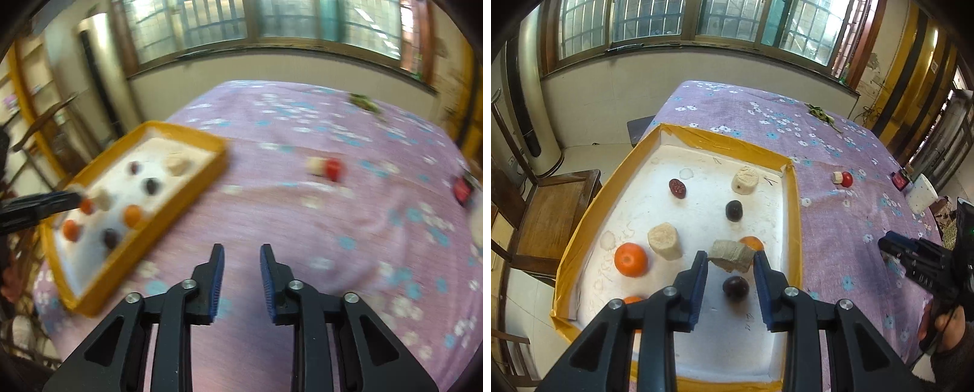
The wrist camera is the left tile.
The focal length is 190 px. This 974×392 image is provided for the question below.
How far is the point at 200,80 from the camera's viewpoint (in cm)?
123.2

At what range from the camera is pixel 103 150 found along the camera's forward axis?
31.76 inches

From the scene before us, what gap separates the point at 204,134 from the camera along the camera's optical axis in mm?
275

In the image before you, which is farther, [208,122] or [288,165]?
[208,122]

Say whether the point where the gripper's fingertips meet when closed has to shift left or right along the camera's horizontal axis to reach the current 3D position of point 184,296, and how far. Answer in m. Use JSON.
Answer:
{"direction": "left", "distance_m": 0.024}

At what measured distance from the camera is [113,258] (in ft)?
0.501

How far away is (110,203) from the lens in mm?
245

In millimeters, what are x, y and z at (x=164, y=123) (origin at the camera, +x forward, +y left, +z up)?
(317, 146, 152)

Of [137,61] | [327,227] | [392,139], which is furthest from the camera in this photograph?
[137,61]

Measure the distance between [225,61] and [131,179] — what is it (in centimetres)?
124.0

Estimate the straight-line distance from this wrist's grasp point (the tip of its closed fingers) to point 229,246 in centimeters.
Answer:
6.6

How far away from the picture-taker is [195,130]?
0.929 feet

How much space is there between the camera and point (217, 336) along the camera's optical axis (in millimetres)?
133

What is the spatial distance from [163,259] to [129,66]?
2055mm

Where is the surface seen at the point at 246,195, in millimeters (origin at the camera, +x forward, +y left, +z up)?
(230, -9, 7)

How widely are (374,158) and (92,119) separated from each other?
215.5cm

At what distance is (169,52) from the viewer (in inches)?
49.57

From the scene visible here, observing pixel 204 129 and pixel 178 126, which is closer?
pixel 178 126

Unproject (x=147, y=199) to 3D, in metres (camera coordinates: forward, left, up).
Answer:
(0.249, 0.135, 0.003)

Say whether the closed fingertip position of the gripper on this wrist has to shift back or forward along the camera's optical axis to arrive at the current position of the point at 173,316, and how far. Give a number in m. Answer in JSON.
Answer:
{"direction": "back", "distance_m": 0.074}

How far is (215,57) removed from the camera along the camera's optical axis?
1.045 m

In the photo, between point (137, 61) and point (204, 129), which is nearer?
point (204, 129)

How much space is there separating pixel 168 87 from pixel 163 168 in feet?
5.029

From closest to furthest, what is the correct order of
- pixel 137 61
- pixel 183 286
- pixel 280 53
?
pixel 183 286 < pixel 280 53 < pixel 137 61

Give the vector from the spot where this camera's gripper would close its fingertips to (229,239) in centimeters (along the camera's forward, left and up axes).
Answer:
(6.9, 1.3, -0.4)

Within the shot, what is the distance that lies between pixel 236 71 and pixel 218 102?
0.913m

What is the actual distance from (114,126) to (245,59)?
1.344 metres
